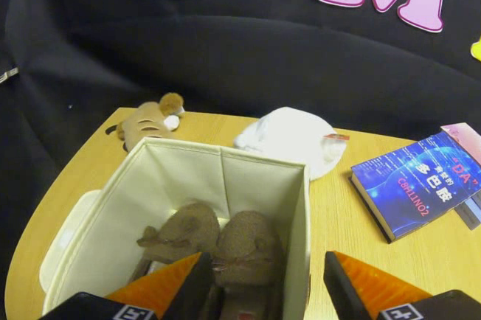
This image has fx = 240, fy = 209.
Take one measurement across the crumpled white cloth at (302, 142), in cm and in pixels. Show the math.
Actual size ~ 14.7 cm
Edge pixels: (255, 122), (339, 159)
Apparent size = sqrt((339 - 255)**2 + (159 - 122)**2) = 92 px
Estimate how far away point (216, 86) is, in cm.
56.7
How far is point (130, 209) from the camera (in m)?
0.225
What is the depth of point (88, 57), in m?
0.458
